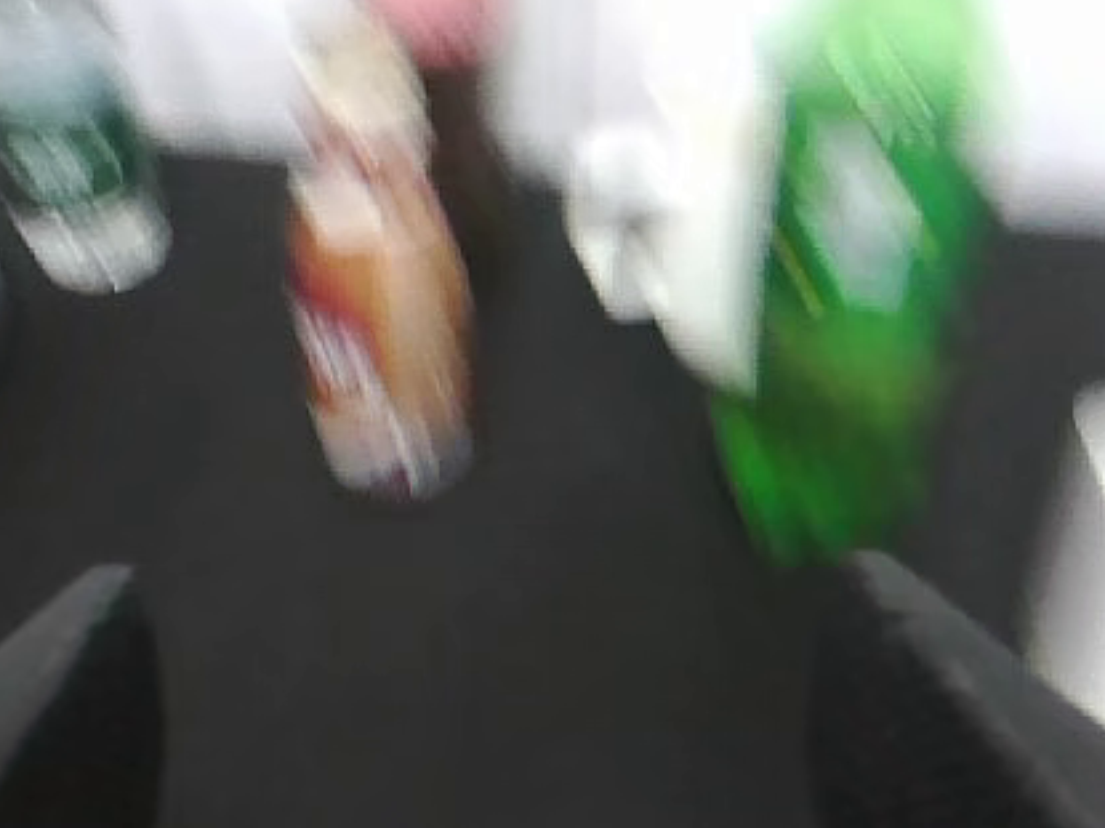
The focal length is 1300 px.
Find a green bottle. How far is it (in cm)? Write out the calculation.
Position in the image: (874, 198)
Opposite edges: (778, 164), (982, 202)
Apparent size = sqrt((982 - 778)**2 + (202 - 164)**2) = 208 px
Real size ~ 5.3 cm
Distance = focal length * real size / apparent size = 1300 * 5.3 / 208 = 33.1 cm
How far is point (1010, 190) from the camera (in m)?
0.532
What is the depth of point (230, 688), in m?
0.381
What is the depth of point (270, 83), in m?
0.605
